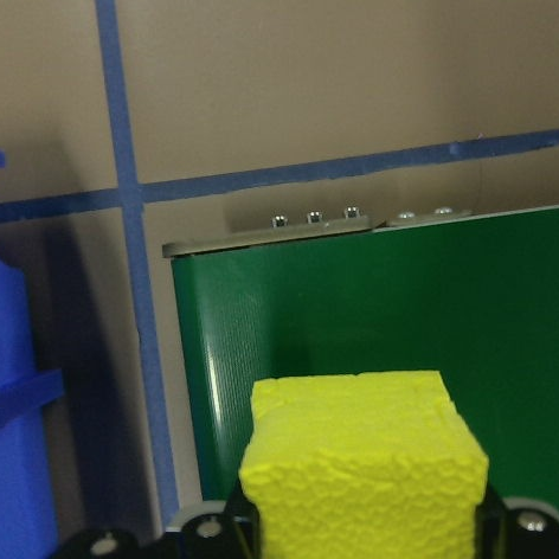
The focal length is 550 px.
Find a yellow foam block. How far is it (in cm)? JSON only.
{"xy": [364, 467], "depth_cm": 11.9}
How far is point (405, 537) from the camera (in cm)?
12.1
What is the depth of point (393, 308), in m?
0.21
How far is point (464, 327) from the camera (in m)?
0.21
